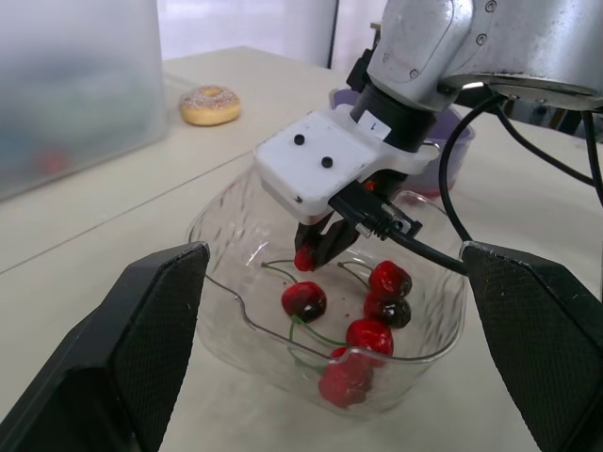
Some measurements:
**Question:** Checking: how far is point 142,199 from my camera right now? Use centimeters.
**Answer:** 36.9

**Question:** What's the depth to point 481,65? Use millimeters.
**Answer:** 162

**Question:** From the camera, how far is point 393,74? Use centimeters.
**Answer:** 18.9

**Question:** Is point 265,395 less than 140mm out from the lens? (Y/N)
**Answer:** N

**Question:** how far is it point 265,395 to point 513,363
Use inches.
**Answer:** 6.7

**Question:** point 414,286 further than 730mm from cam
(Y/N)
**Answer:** N

